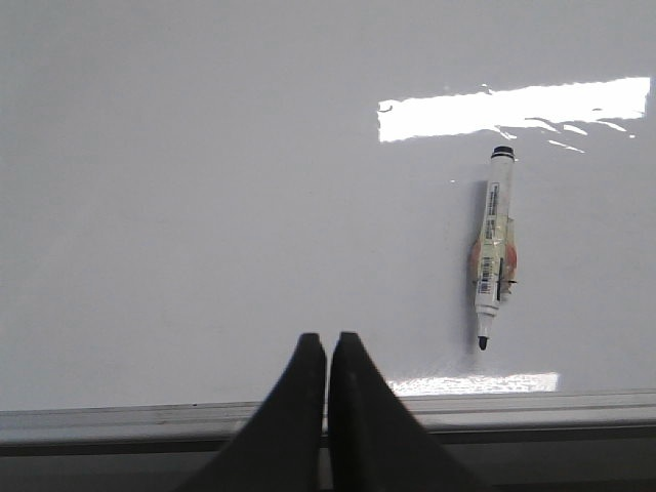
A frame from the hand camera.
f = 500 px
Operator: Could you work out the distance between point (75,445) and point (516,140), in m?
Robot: 0.357 m.
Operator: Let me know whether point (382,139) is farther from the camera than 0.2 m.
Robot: Yes.
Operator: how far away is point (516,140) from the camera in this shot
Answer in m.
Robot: 0.376 m.
